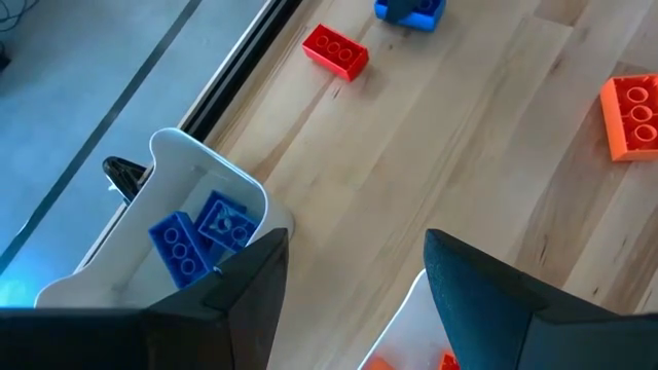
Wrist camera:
1. Please say distance from gripper finger tip until the blue block at column 175, row 235.
Distance from the fingertips to the blue block at column 175, row 235: 0.252 m.
2. From the fingertips, how would one move along the gripper's axes to arrive at the orange block at column 629, row 93?
Relative to the jaws and in their own frame, the orange block at column 629, row 93 is 0.223 m right, 0.037 m up and 0.173 m forward.
3. To center the white bin at column 124, row 279 on the gripper's axis, what sideways and vertical motion is required?
The lateral and vertical move bringing the gripper in line with the white bin at column 124, row 279 is 0.224 m left and 0.149 m down.
